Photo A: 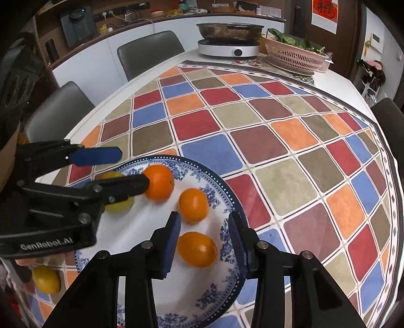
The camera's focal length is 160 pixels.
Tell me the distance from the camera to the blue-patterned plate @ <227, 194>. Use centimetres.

around 16.1 cm

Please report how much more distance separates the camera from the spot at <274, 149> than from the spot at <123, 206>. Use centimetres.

around 5.2 cm

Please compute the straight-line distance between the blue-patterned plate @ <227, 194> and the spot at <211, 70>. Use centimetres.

around 39.5 cm

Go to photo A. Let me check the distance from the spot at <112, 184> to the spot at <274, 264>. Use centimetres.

around 11.0 cm

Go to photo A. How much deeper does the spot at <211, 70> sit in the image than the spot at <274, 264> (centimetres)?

around 32.5 cm

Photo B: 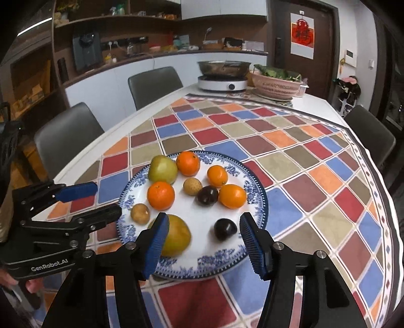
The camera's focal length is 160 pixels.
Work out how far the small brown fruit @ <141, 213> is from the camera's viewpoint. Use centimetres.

around 18.5 cm

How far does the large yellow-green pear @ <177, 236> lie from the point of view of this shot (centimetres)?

around 14.9 cm

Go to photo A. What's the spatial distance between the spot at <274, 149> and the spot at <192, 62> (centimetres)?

around 45.4 cm

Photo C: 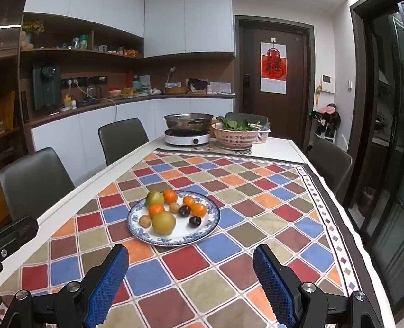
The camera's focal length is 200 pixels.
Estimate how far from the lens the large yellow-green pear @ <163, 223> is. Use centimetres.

around 37.9 cm

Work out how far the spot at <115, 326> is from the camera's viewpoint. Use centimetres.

around 19.0 cm

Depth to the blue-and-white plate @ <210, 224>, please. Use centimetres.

around 41.4 cm

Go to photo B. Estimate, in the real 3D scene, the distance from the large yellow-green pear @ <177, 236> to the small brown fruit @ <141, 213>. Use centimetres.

around 6.7 cm

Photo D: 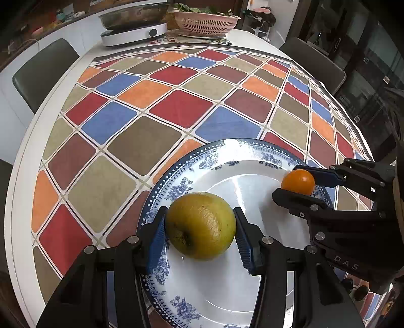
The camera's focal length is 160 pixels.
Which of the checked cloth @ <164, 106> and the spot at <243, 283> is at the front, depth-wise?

the spot at <243, 283>

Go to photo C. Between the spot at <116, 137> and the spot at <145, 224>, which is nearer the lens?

the spot at <145, 224>

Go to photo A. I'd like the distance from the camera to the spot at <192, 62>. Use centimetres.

around 44.6 cm

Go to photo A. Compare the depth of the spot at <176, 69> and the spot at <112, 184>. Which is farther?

the spot at <176, 69>

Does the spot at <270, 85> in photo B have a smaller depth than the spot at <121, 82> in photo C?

yep

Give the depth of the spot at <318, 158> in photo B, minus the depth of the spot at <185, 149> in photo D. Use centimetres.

11.3 cm

